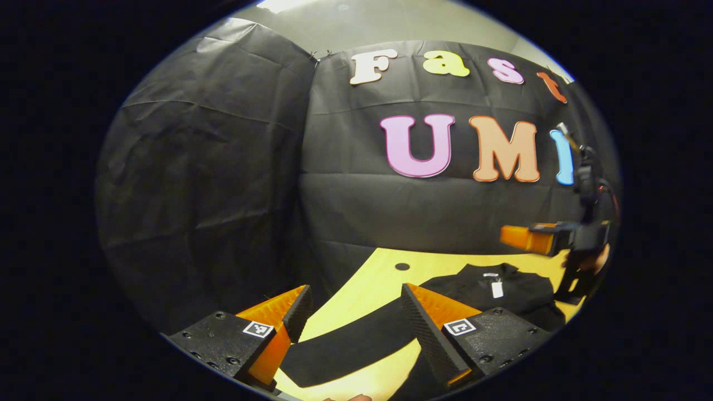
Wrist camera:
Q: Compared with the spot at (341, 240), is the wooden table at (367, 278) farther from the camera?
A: no
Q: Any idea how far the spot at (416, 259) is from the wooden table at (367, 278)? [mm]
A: approximately 213 millimeters
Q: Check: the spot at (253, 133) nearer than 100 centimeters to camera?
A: yes
